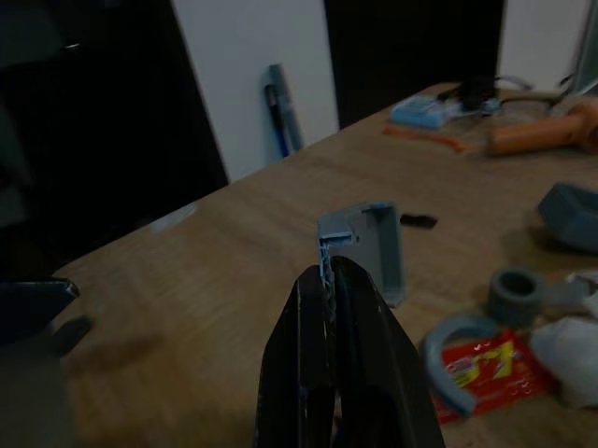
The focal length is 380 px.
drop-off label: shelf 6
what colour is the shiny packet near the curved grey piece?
mostly red with some yellow
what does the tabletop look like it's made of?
it looks like it's made of wood.
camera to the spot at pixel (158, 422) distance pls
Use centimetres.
roughly 22.2 cm
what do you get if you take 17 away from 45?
28
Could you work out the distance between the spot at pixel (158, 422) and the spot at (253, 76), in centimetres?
roughly 69.2 cm
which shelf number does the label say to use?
the label says shelf 6.
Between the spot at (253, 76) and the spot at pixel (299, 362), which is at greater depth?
the spot at (253, 76)
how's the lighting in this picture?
pretty dim and dark
